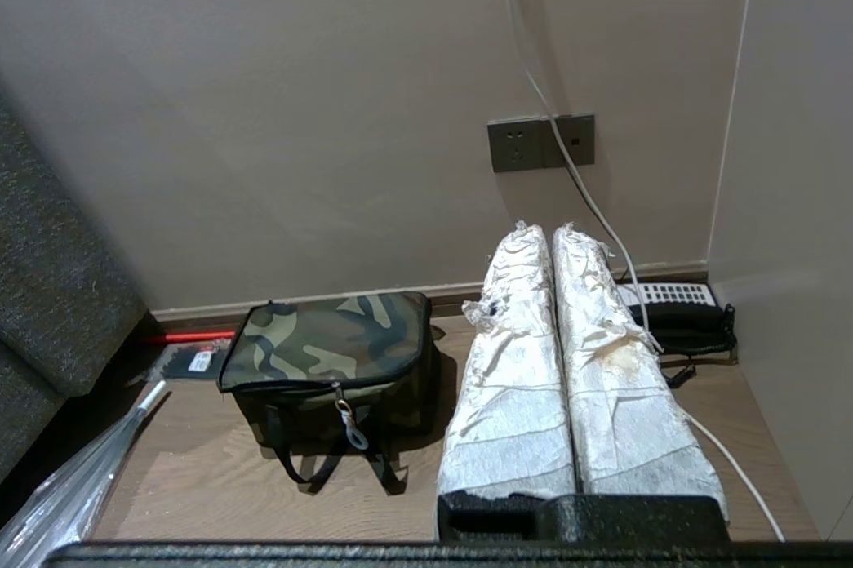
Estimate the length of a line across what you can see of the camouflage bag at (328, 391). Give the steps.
Actual size: about 28.8 cm
Opposite edges: (328, 299), (328, 476)
Apparent size = 476 - 299 = 177 px
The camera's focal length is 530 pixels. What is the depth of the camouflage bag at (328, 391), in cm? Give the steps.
Depth = focal length * actual size / apparent size = 530 * 28.8 / 177 = 86.2 cm
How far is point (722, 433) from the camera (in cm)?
83.1
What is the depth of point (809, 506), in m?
0.721
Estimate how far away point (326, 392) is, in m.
0.784
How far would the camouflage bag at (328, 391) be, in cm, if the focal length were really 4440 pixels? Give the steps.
Depth = focal length * actual size / apparent size = 4440 * 28.8 / 177 = 722.4 cm
